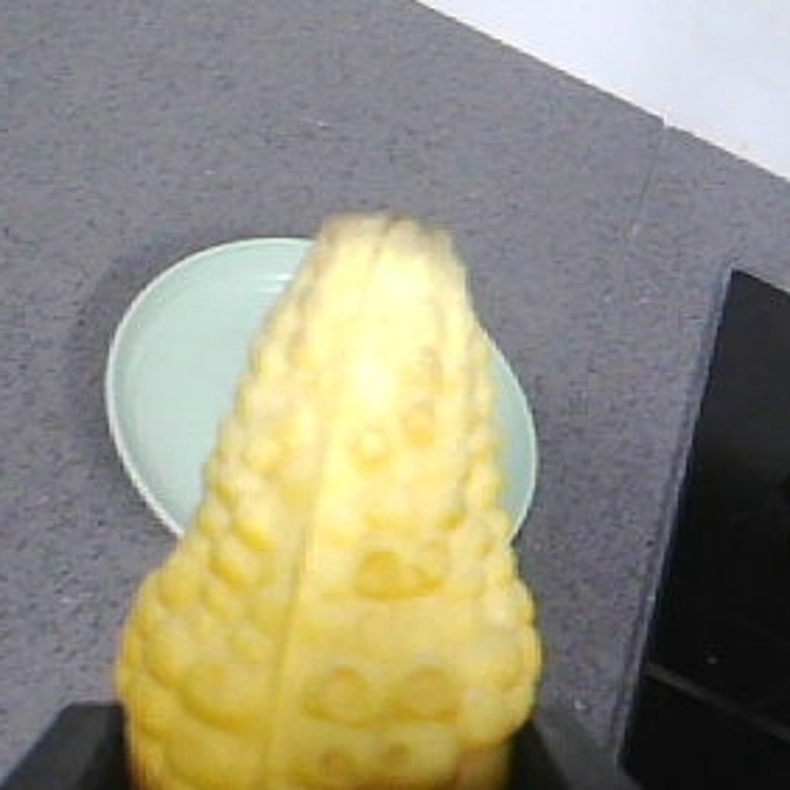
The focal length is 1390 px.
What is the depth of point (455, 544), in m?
0.103
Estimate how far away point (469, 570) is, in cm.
10.3
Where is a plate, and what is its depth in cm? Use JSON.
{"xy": [183, 340], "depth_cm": 61.4}
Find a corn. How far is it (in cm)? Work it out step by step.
Position in the image: (331, 648)
Edge pixels: (120, 693), (526, 707)
Size in the image = √((526 − 120)² + (707 − 693)²) = 406 px
Real size ≈ 3.2 cm
Depth = focal length × real size / size in the image = 1390 × 3.2 / 406 = 11.0 cm
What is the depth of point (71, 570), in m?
0.546
